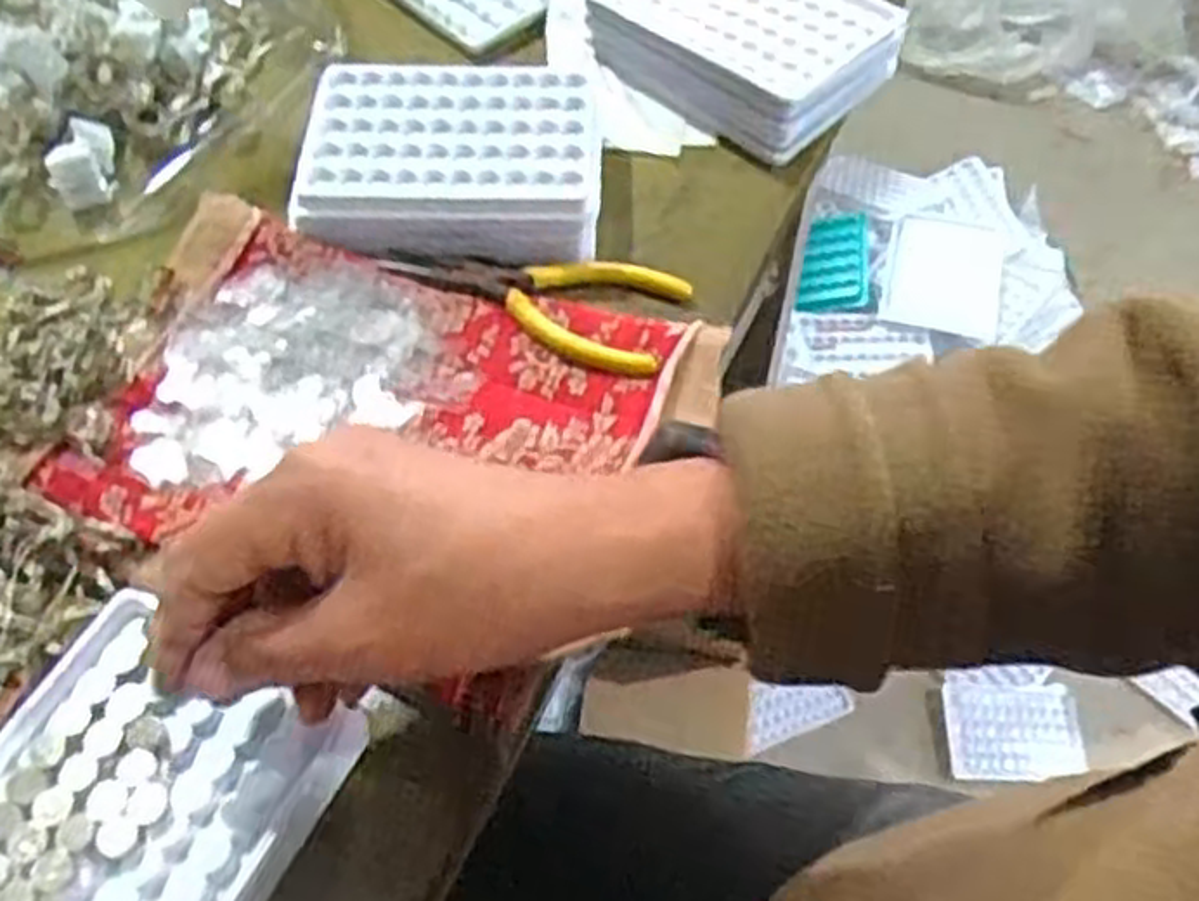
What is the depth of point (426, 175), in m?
0.494
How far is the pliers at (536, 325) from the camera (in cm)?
48.1
